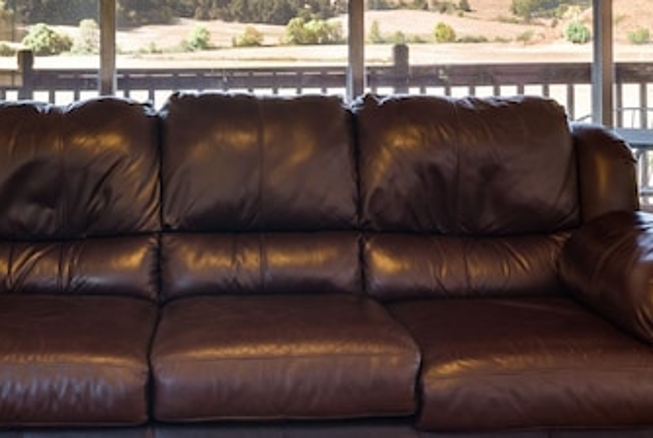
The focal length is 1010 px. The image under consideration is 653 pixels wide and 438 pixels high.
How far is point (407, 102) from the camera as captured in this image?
321 cm

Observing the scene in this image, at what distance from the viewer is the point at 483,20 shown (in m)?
4.03

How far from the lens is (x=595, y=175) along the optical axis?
3.16 meters

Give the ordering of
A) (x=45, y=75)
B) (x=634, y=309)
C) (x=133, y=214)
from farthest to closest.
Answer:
1. (x=45, y=75)
2. (x=133, y=214)
3. (x=634, y=309)

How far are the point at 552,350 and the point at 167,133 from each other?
4.35ft

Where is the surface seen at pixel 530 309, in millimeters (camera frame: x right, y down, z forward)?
(539, 238, 2776)

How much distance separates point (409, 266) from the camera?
3039 mm

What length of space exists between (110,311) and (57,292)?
0.33 metres

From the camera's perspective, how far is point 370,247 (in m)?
3.07

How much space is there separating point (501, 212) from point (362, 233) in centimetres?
42

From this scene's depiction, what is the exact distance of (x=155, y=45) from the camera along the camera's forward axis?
12.8ft

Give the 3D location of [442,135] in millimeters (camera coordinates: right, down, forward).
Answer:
(355, -257, 3136)

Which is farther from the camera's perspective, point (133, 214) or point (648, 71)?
point (648, 71)

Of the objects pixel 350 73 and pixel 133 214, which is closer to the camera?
pixel 133 214

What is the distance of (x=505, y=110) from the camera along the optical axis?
3221mm

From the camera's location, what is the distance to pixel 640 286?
101 inches

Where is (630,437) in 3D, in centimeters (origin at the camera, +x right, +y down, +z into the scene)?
(71, 51, 249)

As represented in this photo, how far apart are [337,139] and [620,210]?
87 centimetres

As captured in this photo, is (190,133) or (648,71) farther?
(648,71)

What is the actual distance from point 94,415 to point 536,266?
4.61 ft

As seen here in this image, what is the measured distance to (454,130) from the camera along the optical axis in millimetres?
3148

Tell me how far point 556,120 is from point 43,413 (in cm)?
181

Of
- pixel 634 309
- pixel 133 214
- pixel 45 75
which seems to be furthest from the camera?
pixel 45 75
